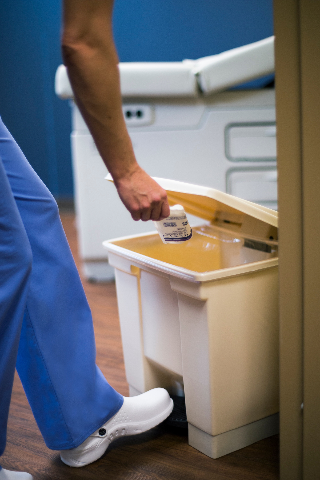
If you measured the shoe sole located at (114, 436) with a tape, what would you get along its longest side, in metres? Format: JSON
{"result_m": 0.27}
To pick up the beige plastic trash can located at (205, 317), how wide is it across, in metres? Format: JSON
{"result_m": 0.35}
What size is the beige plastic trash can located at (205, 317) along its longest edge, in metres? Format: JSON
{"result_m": 0.60}
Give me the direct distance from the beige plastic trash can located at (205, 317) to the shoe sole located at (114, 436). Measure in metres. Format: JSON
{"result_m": 0.36}
